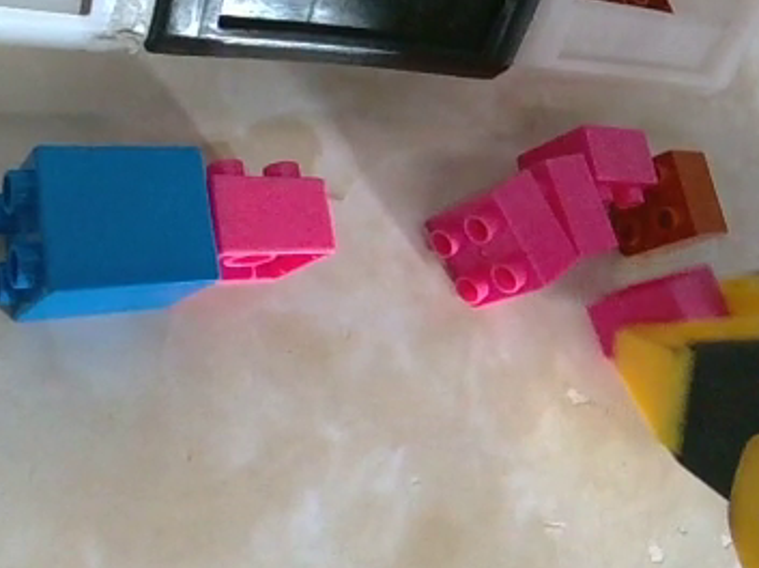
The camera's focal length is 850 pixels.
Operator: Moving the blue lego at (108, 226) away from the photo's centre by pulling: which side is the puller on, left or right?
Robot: left
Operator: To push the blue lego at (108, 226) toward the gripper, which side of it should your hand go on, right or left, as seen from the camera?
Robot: left
